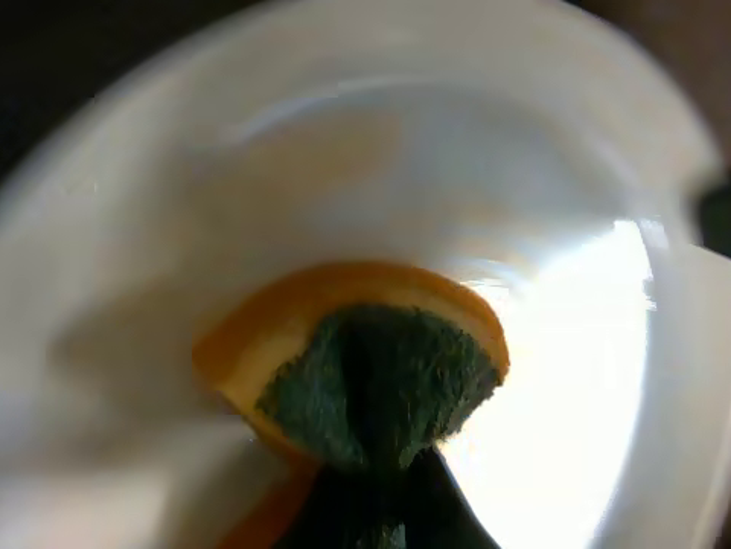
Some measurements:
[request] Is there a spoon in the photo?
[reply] No, there is no spoon in view.
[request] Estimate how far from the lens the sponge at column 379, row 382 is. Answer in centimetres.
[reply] around 9.1 cm
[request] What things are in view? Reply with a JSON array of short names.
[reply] ["white plate", "orange and dark green sponge-like item", "black gripper"]
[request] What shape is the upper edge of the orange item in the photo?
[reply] A curved arc
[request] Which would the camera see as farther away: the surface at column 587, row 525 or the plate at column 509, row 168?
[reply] the surface at column 587, row 525
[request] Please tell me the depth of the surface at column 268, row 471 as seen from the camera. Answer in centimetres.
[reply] around 10.1 cm
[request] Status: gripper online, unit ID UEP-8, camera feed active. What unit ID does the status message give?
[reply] UEP-8
